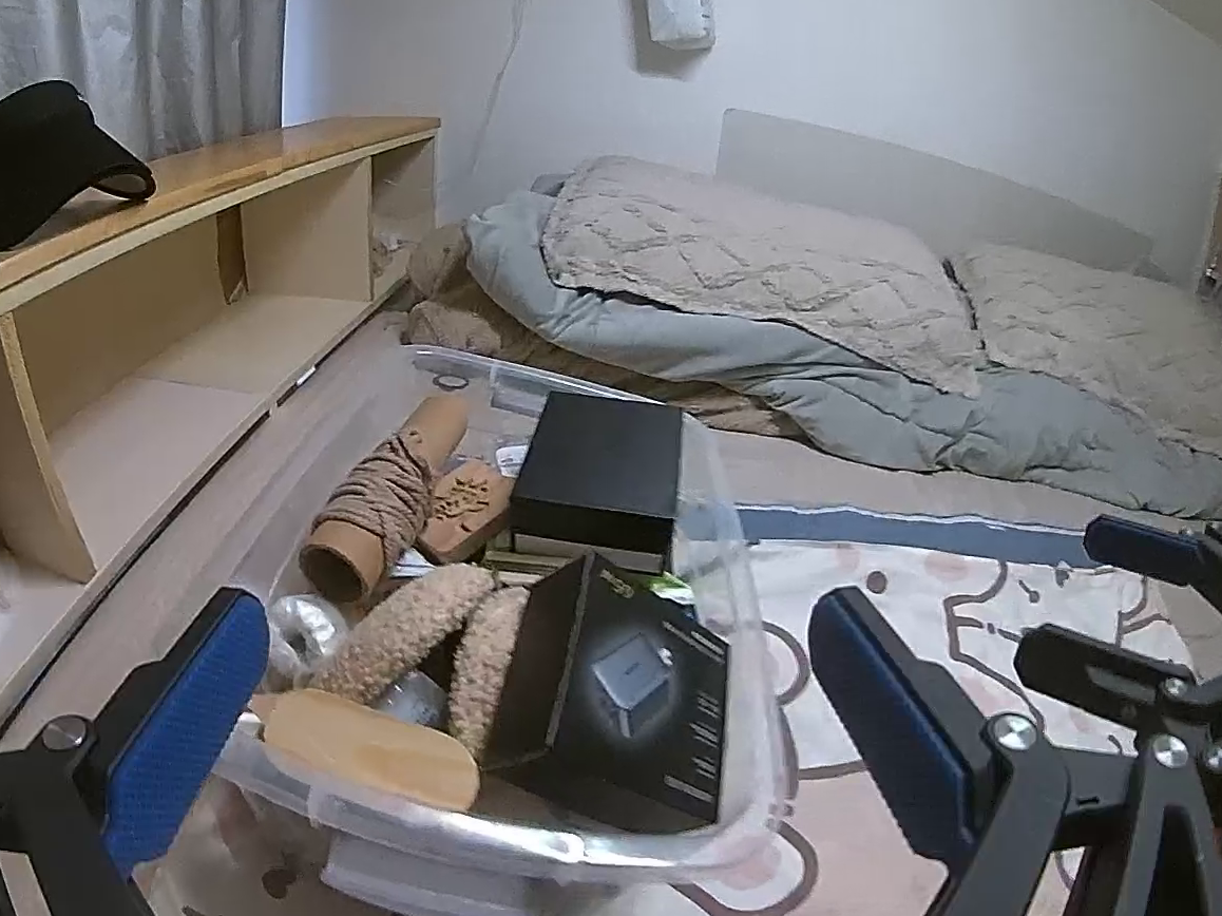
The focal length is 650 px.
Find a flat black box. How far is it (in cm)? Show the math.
Location: (602, 465)
Edge pixels: (524, 462), (677, 491)
Apparent size = √((677 − 524)² + (491 − 462)²) = 156 px
True size ≈ 9.1 cm
Depth = focal length × true size / apparent size = 650 × 9.1 / 156 = 37.9 cm
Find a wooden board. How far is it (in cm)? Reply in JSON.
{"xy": [369, 746], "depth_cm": 21.8}
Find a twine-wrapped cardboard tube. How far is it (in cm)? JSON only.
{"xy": [380, 497], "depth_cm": 35.9}
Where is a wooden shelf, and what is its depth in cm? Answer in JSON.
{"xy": [201, 193], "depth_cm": 54.2}
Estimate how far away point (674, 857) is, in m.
0.188
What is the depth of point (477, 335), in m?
0.887
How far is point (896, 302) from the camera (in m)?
0.826
